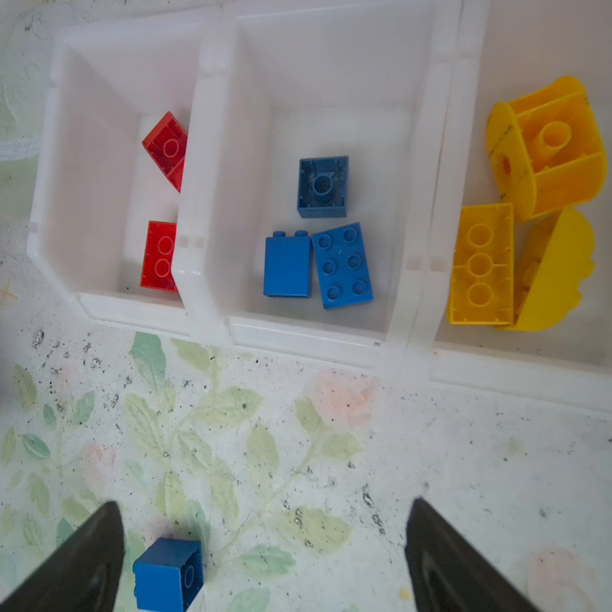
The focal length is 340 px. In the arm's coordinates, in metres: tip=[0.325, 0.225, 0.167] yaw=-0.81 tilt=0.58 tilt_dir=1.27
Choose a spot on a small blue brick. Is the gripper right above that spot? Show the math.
Small blue brick: pixel (322, 183)
Where the gripper would land: (333, 404)
Error right in the image ≈ -0.005 m
Error up in the image ≈ 0.140 m
Image right, in the arm's axes = (cos(yaw), sin(yaw)) = (cos(-0.81), sin(-0.81)) = (0.689, -0.724)
Image up, in the arm's axes = (-sin(yaw), cos(yaw)) = (0.724, 0.689)
Move = error right × image right + error up × image up = -0.005 × (0.689, -0.724) + 0.140 × (0.724, 0.689) = (0.098, 0.100) m
Target = tip + move = (0.325, 0.225) + (0.098, 0.100) = (0.423, 0.325) m
Length of the move = √(0.098² + 0.100²) = 0.140 m
Lined up (within 0.02 m)? 0.140 ≥ 0.02, so no
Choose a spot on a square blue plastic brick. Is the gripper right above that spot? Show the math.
Square blue plastic brick: pixel (169, 577)
Where the gripper would land: (333, 404)
Error right in the image ≈ -0.111 m
Error up in the image ≈ -0.114 m
Image right, in the arm's axes = (cos(yaw), sin(yaw)) = (cos(-0.81), sin(-0.81)) = (0.689, -0.724)
Image up, in the arm's axes = (-sin(yaw), cos(yaw)) = (0.724, 0.689)
Move = error right × image right + error up × image up = -0.111 × (0.689, -0.724) + (-0.114) × (0.724, 0.689) = (-0.159, 0.002) m
Target = tip + move = (0.325, 0.225) + (-0.159, 0.002) = (0.166, 0.227) m
Length of the move = √((-0.159)² + 0.002²) = 0.159 m
Lined up (within 0.02 m)? 0.159 ≥ 0.02, so no
